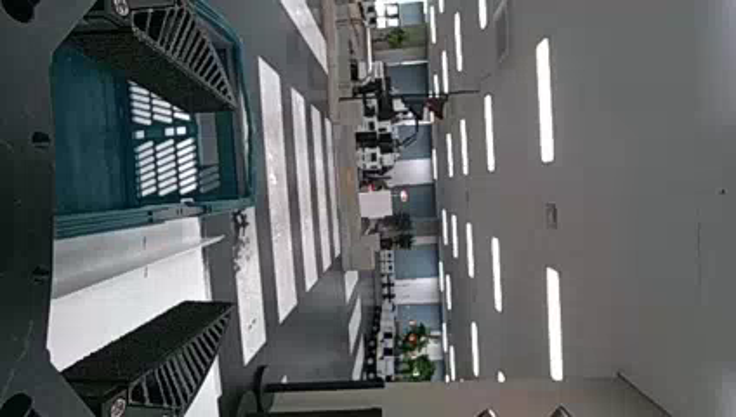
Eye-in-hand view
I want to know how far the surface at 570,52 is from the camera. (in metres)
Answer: It's roughly 3.387 metres from the lens.
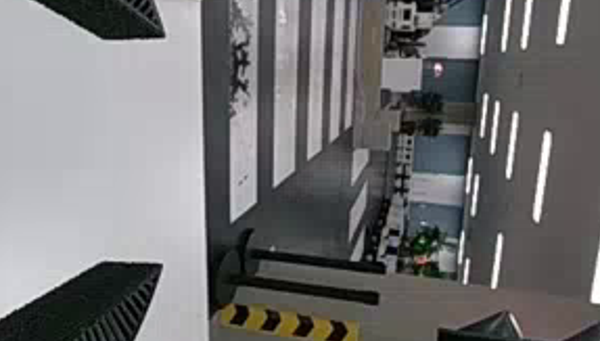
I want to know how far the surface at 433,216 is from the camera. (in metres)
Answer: It's roughly 12.583 metres from the lens.
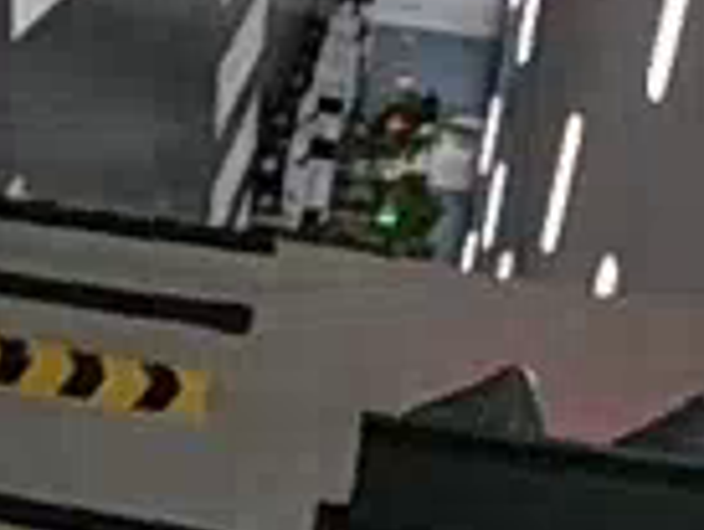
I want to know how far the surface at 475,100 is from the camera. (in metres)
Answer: It's roughly 14.945 metres from the lens.
